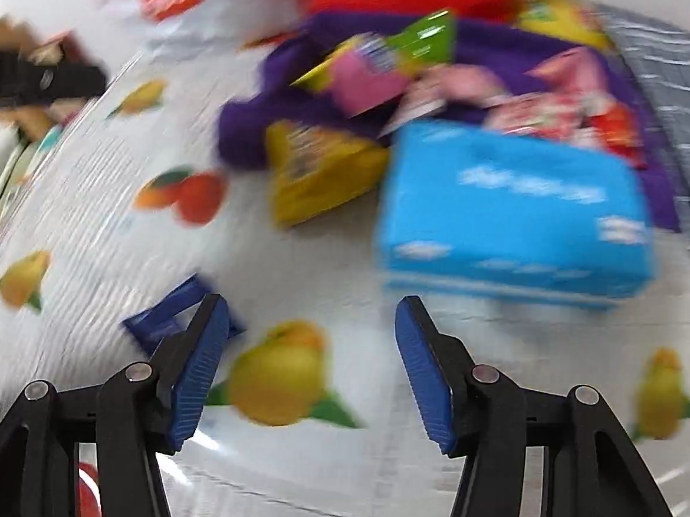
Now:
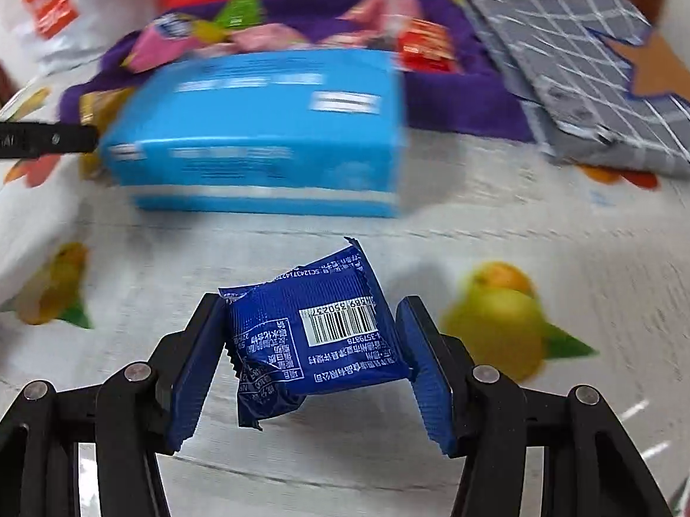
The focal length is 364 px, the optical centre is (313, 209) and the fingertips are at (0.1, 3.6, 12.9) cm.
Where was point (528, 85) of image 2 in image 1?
[686, 185]
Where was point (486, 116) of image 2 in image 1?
[660, 211]
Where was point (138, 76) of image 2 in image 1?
[353, 120]
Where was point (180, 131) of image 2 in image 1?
[483, 239]
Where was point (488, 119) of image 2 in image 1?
[659, 213]
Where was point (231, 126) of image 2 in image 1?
[534, 243]
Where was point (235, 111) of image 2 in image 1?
[533, 225]
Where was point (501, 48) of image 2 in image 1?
[668, 139]
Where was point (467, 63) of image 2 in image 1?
[648, 151]
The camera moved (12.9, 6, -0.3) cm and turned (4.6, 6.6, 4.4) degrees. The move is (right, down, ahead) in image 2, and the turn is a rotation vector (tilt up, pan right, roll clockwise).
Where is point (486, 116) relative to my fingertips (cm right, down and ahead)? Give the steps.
In image 1: (660, 211)
Lens distortion: too large to triangulate
Depth ≈ 21.4 cm
Right of the camera ≈ 11.4 cm
Down from the camera ≈ -6.1 cm
From the fingertips = (right, down, depth) − fingertips = (11.4, -6.1, 21.4) − (0.1, 3.6, 12.9) = (11.3, -9.7, 8.5) cm
Would closing now pinch that exact spot? no
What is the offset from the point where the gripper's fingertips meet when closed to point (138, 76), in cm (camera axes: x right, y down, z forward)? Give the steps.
In image 1: (353, 120)
Lens distortion: too large to triangulate
Depth ≈ 24.1 cm
Right of the camera ≈ -13.3 cm
Down from the camera ≈ -10.1 cm
From the fingertips = (right, down, depth) − fingertips = (-13.3, -10.1, 24.1) − (0.1, 3.6, 12.9) = (-13.4, -13.7, 11.2) cm
Would closing now pinch that exact spot? no
